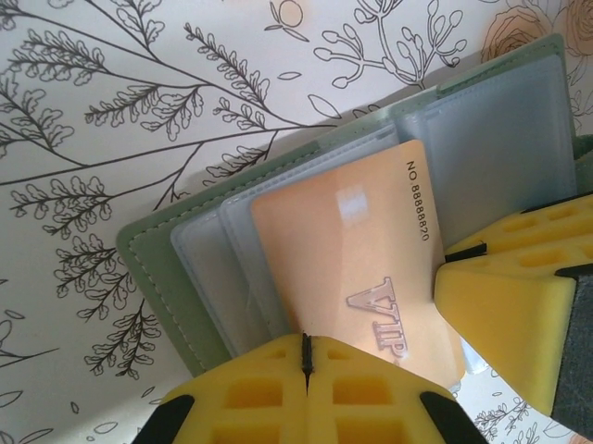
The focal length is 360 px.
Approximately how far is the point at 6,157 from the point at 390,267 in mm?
100

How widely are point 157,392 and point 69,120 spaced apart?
0.071m

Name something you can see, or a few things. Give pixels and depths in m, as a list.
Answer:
- tan-orange credit card [343, 240]: 0.102 m

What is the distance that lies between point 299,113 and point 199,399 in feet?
0.242

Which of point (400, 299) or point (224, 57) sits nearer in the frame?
point (224, 57)

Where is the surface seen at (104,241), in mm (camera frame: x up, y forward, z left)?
(-5, 86, 47)

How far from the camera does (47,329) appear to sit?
84 mm

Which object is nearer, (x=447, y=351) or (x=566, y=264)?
(x=566, y=264)

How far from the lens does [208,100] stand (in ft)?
0.296

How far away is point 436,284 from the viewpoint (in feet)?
0.369

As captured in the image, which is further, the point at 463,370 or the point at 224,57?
the point at 463,370

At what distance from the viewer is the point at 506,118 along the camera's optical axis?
0.122 metres

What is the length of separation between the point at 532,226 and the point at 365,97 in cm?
6.7

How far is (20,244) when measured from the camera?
0.260 ft

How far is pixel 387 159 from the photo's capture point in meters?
0.104

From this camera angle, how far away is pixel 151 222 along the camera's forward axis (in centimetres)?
8.9

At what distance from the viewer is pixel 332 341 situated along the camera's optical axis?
8.5 centimetres

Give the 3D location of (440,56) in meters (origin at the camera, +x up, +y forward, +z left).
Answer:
(0.054, 0.116, -0.046)
